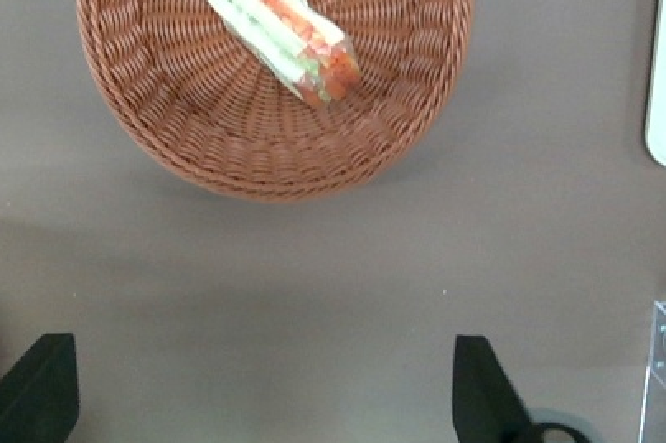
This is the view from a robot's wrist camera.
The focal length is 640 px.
How much approach distance remains between the fingertips and the sandwich at 276,18? Use centimetres. -> 28.6
